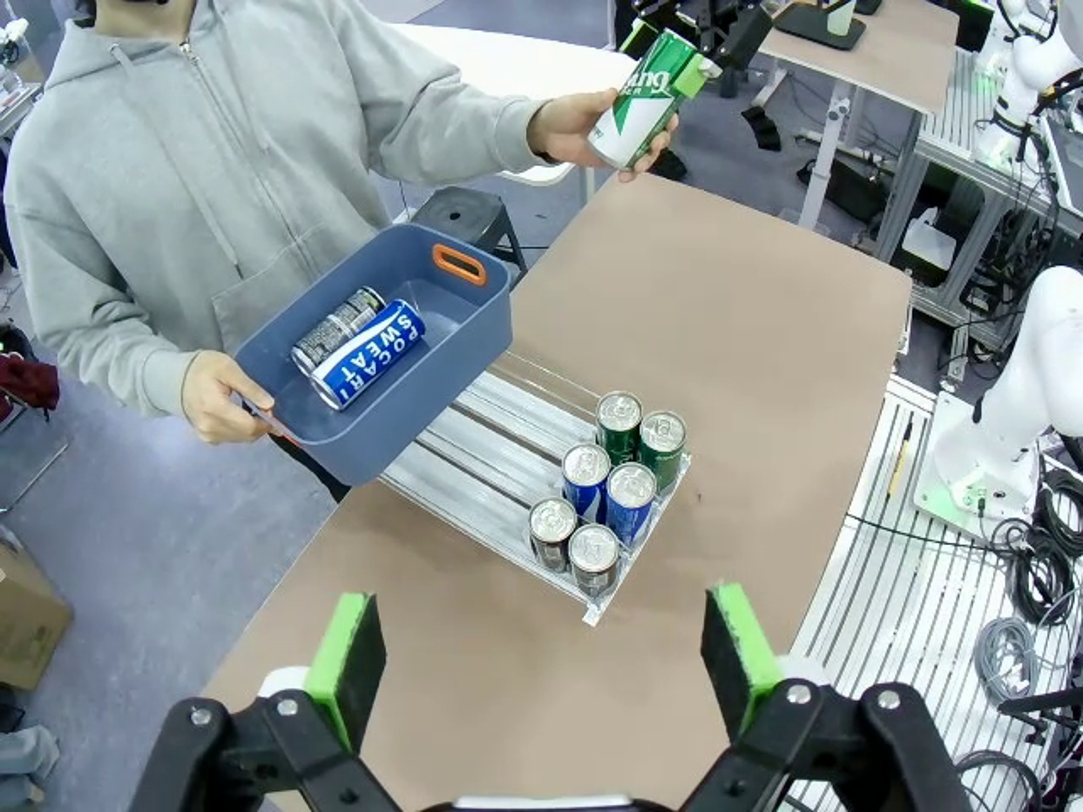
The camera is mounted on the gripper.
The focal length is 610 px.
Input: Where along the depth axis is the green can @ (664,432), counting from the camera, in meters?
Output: Estimated at 0.652 m.
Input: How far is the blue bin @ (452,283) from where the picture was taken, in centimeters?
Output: I'd estimate 70.5 cm.
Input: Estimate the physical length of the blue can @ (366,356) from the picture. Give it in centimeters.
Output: I'd say 13.8 cm.
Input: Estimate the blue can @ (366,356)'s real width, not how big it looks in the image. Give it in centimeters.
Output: Maybe 4.8 cm.
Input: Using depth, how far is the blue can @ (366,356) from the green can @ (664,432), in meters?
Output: It comes to 0.329 m.
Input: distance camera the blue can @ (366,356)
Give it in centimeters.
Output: The depth is 62.3 cm.
